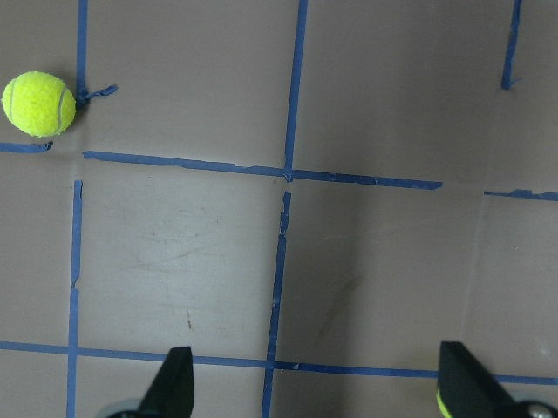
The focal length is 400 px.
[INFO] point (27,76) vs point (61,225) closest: Point (27,76).
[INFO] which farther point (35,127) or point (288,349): Point (288,349).
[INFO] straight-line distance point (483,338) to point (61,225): 53 cm.
